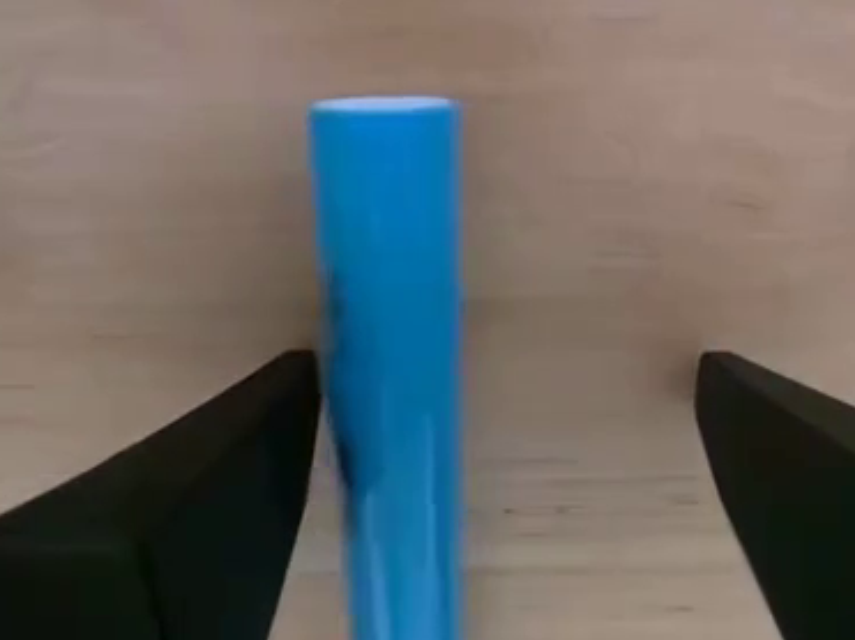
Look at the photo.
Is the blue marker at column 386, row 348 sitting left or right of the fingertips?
Left for the blue marker at column 386, row 348.
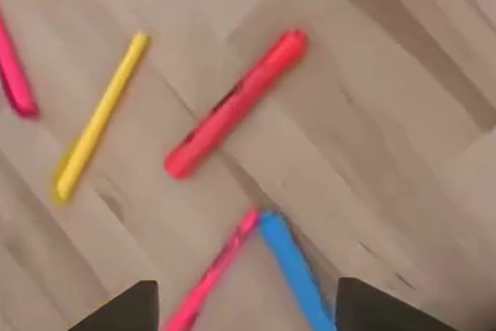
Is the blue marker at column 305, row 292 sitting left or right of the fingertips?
Right for the blue marker at column 305, row 292.
